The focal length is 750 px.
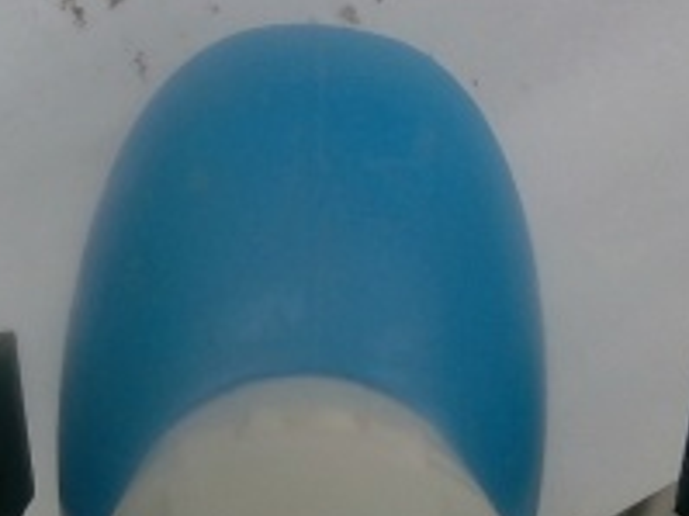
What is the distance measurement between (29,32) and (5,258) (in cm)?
6.8

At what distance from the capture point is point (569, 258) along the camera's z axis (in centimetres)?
24.3

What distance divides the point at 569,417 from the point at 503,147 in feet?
0.296

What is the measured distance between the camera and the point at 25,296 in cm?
22.9

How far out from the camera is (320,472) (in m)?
0.050

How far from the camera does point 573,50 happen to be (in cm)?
23.5

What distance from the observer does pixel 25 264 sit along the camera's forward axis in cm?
22.8

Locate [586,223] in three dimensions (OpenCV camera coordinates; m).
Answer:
(0.074, -0.010, 0.242)

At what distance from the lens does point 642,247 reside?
245 mm

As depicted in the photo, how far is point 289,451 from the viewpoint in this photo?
0.168 ft

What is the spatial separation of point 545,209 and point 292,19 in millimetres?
96

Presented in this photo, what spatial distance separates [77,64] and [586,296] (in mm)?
172

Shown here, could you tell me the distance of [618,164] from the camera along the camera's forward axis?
9.48 inches

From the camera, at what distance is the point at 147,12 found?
0.223 m

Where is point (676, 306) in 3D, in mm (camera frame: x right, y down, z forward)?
(105, 16, 248)

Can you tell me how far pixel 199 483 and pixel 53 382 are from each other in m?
0.203

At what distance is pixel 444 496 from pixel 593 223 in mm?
208

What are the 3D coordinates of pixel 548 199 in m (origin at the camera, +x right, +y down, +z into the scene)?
(0.062, -0.018, 0.240)
